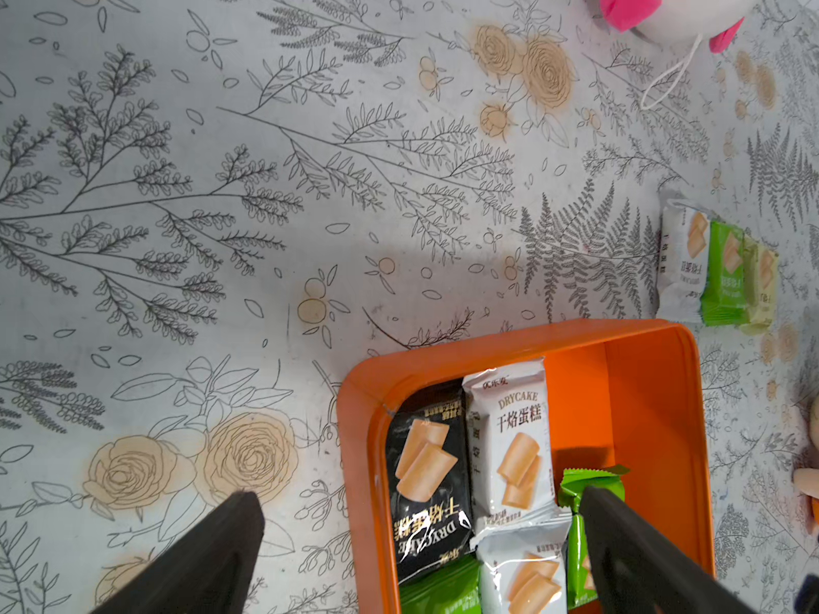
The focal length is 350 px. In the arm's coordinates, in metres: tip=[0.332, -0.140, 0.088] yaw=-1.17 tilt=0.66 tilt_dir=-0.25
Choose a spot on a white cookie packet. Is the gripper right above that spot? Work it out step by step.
White cookie packet: pixel (522, 572)
Where the gripper would land: (388, 475)
Error right in the image ≈ 0.078 m
Error up in the image ≈ -0.067 m
Image right, in the arm's axes = (cos(yaw), sin(yaw)) = (cos(-1.17), sin(-1.17)) = (0.390, -0.921)
Image up, in the arm's axes = (-sin(yaw), cos(yaw)) = (0.921, 0.390)
Move = error right × image right + error up × image up = 0.078 × (0.390, -0.921) + (-0.067) × (0.921, 0.390) = (-0.031, -0.098) m
Target = tip + move = (0.332, -0.140) + (-0.031, -0.098) = (0.301, -0.238) m
Length of the move = √((-0.031)² + (-0.098)²) = 0.103 m
Lined up (within 0.02 m)? 0.103 ≥ 0.02, so no
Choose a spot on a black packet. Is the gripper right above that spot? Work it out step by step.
Black packet: pixel (433, 525)
Where the gripper would land: (388, 475)
Error right in the image ≈ 0.030 m
Error up in the image ≈ -0.034 m
Image right, in the arm's axes = (cos(yaw), sin(yaw)) = (cos(-1.17), sin(-1.17)) = (0.390, -0.921)
Image up, in the arm's axes = (-sin(yaw), cos(yaw)) = (0.921, 0.390)
Move = error right × image right + error up × image up = 0.030 × (0.390, -0.921) + (-0.034) × (0.921, 0.390) = (-0.020, -0.041) m
Target = tip + move = (0.332, -0.140) + (-0.020, -0.041) = (0.312, -0.181) m
Length of the move = √((-0.020)² + (-0.041)²) = 0.046 m
Lined up (within 0.02 m)? 0.046 ≥ 0.02, so no
